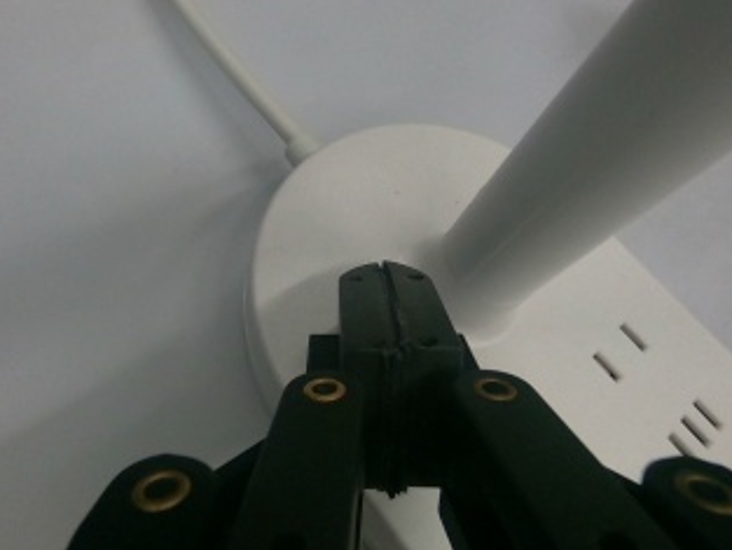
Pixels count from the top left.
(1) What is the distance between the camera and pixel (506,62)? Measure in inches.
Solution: 8.3 inches from the camera.
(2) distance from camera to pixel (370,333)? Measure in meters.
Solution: 0.080 meters from the camera.
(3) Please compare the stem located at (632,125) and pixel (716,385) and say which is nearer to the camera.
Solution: The stem located at (632,125) is the nearer one.
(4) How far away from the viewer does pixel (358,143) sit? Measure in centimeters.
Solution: Somewhere near 13.5 centimeters.
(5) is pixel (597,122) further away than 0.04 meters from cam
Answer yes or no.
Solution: Yes
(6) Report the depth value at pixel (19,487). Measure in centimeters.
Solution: I'd estimate 10.9 centimeters.
